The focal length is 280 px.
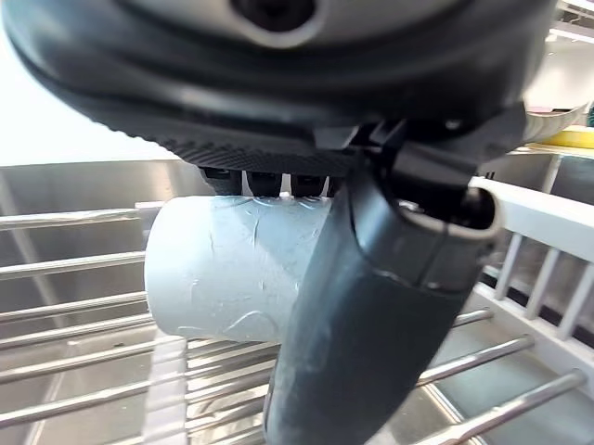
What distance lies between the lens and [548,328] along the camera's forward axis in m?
0.163

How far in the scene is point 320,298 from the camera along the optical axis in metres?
0.064

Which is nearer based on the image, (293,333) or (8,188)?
(293,333)

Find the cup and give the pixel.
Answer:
[232,266]

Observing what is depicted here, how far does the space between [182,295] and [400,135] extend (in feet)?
0.289

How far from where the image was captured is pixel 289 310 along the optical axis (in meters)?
0.098

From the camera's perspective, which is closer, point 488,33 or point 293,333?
point 488,33

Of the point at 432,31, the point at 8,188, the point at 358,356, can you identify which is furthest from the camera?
the point at 8,188

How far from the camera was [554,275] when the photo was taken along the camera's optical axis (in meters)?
0.162

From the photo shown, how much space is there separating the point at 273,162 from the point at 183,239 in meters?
0.048

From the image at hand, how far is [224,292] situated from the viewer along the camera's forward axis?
0.329 feet

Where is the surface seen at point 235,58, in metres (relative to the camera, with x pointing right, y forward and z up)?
(-0.011, 0.043, 0.026)

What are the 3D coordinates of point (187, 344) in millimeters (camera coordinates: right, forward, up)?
(-73, 170, -67)

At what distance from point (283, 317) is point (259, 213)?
41 millimetres

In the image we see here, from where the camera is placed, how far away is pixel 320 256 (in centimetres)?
6.7

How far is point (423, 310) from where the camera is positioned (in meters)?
0.055

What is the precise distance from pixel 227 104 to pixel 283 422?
0.085 m

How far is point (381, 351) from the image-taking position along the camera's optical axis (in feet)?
0.197
